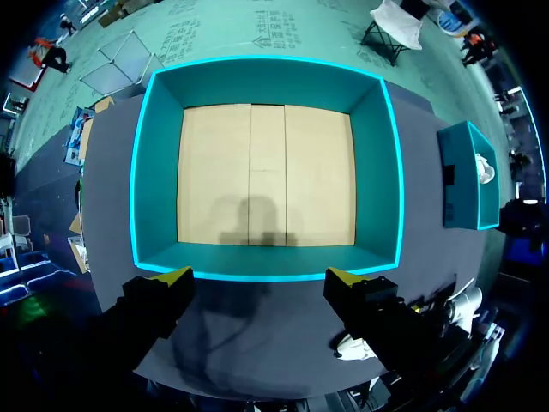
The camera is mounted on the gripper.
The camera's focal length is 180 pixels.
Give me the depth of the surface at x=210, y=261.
Maybe 236 mm.
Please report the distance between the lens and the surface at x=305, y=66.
It's about 206 mm away.
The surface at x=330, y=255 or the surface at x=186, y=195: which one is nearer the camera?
Looks like the surface at x=330, y=255.
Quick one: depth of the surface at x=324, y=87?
It's 255 mm away.
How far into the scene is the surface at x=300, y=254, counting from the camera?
Maybe 284 mm.
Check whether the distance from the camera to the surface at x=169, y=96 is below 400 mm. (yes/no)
Yes.
